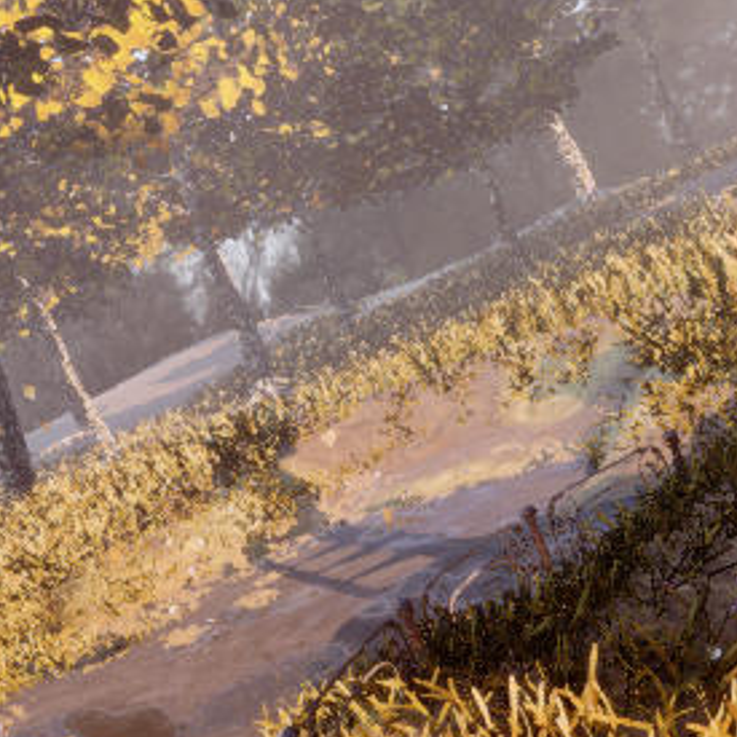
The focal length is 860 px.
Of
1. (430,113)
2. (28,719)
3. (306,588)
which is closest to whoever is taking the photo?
(28,719)

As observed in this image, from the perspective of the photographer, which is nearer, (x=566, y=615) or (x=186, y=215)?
(x=566, y=615)

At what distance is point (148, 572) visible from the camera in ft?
56.4

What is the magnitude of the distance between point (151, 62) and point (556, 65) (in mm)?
21117

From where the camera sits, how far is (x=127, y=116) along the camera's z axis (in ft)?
112

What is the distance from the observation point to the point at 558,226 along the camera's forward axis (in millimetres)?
58491

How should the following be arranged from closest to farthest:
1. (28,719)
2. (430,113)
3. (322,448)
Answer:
1. (28,719)
2. (322,448)
3. (430,113)

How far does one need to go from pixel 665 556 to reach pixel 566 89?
4098 centimetres

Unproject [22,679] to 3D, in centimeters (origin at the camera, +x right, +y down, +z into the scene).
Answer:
(-604, 543, 1365)

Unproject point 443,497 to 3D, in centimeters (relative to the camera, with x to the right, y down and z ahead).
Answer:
(135, 257, 1676)

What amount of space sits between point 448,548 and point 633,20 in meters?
54.2

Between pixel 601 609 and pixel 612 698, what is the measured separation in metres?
1.74

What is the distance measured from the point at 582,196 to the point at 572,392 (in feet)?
160

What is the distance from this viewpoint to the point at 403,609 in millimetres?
6731

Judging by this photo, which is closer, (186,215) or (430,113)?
(430,113)

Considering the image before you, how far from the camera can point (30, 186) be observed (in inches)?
1851

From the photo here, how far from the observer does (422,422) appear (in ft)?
71.1

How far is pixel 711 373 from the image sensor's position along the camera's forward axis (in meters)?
13.2

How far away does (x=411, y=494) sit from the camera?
57.3ft

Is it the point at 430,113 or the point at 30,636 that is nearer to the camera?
the point at 30,636

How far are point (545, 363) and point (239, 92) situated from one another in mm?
33744

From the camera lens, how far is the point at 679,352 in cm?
1405

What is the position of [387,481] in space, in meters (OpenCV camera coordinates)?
(0.31, 2.56, 18.94)
